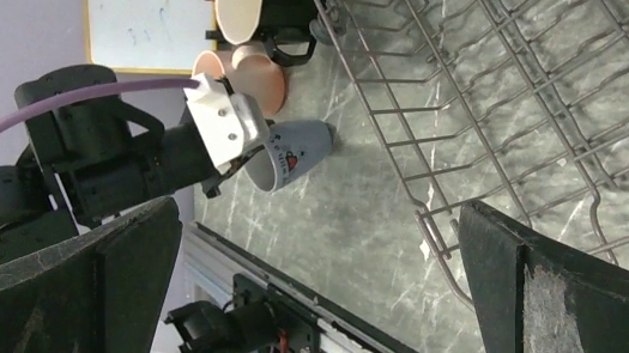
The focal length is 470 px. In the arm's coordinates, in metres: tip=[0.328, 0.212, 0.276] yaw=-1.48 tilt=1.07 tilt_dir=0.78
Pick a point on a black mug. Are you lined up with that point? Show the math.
Black mug: at (262, 4)
Going straight down, the gripper lands at: (623, 142)
Gap right in the picture ≈ -0.269 m
Gap up in the picture ≈ 0.112 m
Picture right, in the arm's axes = (cos(yaw), sin(yaw)) = (cos(-1.48), sin(-1.48)) = (0.091, -0.996)
Picture up, in the arm's axes = (-sin(yaw), cos(yaw)) = (0.996, 0.091)
Move = gap right · picture right + gap up · picture up = -0.269 · (0.091, -0.996) + 0.112 · (0.996, 0.091) = (0.087, 0.278) m
Target = tip + move = (0.328, 0.212) + (0.087, 0.278) = (0.415, 0.490) m
Length of the move = √(0.087² + 0.278²) = 0.291 m
Lined up (within 0.02 m)? 0.291 ≥ 0.02, so no
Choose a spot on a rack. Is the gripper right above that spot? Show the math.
Rack: at (513, 79)
Going straight down, the gripper lands at: (623, 142)
Gap right in the picture ≈ -0.083 m
Gap up in the picture ≈ 0.043 m
Picture right, in the arm's axes = (cos(yaw), sin(yaw)) = (cos(-1.48), sin(-1.48)) = (0.091, -0.996)
Picture up, in the arm's axes = (-sin(yaw), cos(yaw)) = (0.996, 0.091)
Move = gap right · picture right + gap up · picture up = -0.083 · (0.091, -0.996) + 0.043 · (0.996, 0.091) = (0.035, 0.087) m
Target = tip + move = (0.328, 0.212) + (0.035, 0.087) = (0.363, 0.299) m
Length of the move = √(0.035² + 0.087²) = 0.094 m
Lined up (within 0.02 m)? 0.094 ≥ 0.02, so no
